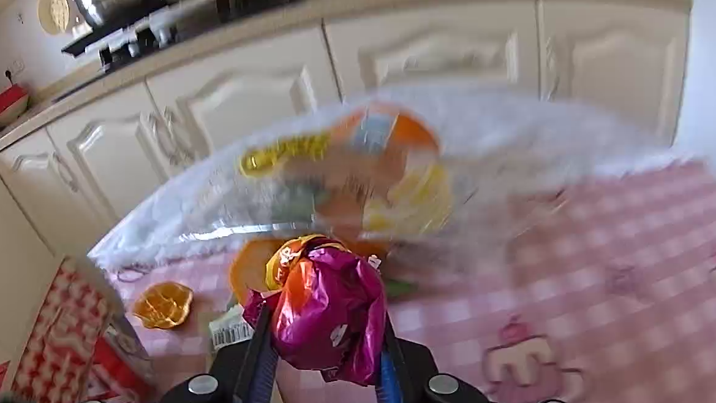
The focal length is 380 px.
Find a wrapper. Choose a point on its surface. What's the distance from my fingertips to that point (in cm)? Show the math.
Where the fingertips would meet: pixel (326, 323), depth ≈ 12.9 cm
Wrapper: pixel (329, 302), depth ≈ 9.7 cm
Forward = object depth - fingertip depth = 9.7 - 12.9 = -3.2 cm
Right of the fingertips ≈ 0.0 cm
Down from the fingertips ≈ -1.5 cm
Straight-line distance = √(forward² + right² + down²) = √((-3.2)² + 0.0² + (-1.5)²) = 3.5 cm
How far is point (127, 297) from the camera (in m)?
0.25
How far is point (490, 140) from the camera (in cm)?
27.8
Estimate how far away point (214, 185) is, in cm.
22.6
